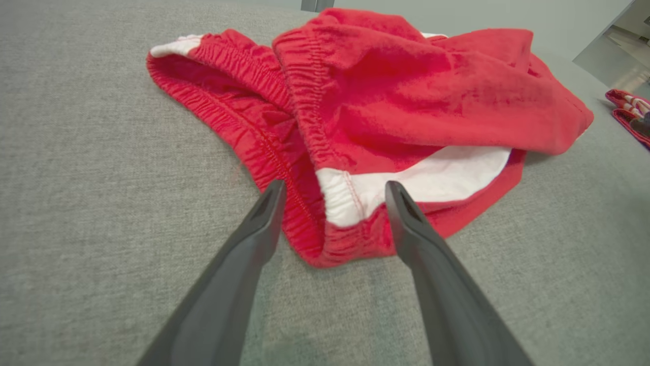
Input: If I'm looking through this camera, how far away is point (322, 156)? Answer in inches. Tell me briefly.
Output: The camera is separated from point (322, 156) by 4 in.
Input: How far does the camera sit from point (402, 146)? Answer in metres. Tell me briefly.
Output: Seen from the camera, point (402, 146) lies at a depth of 0.15 m.
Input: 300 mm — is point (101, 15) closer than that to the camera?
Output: yes
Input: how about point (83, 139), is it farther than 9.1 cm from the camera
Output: yes
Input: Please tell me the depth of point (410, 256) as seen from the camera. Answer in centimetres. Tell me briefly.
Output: The camera is separated from point (410, 256) by 8 cm.
